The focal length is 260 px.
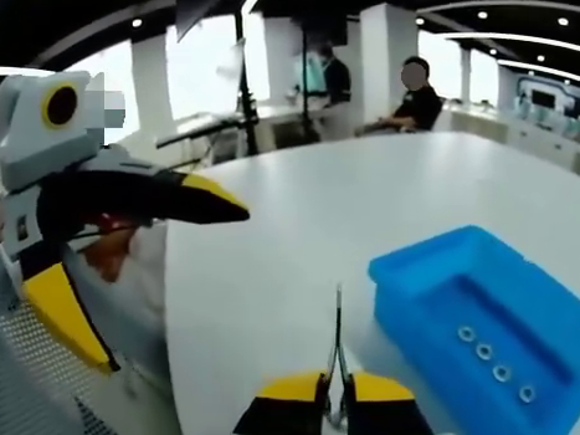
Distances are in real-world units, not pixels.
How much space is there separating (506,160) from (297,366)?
0.798 metres

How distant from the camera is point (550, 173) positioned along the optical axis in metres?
0.486

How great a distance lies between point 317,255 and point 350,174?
27.1 centimetres

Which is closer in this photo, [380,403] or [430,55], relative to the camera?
[380,403]

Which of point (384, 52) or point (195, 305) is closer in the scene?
point (195, 305)

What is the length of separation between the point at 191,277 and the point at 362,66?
14.464 ft

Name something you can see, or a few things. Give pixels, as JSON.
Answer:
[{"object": "tweezers", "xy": [337, 329]}]

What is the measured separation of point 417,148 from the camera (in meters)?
0.672

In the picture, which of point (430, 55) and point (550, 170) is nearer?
point (550, 170)

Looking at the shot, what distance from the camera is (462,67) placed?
12.548 feet

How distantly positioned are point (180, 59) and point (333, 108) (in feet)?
8.833

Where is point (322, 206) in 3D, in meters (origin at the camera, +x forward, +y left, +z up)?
(0.386, -0.047, 0.016)

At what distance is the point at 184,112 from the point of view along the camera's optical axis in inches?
137.27

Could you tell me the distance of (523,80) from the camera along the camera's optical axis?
3.396 metres

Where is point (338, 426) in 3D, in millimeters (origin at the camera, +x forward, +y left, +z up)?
(119, -24, -125)

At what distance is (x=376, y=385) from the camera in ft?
0.264

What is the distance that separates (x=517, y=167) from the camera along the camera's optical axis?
1.713ft

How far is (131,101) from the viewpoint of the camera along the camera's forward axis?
3128mm
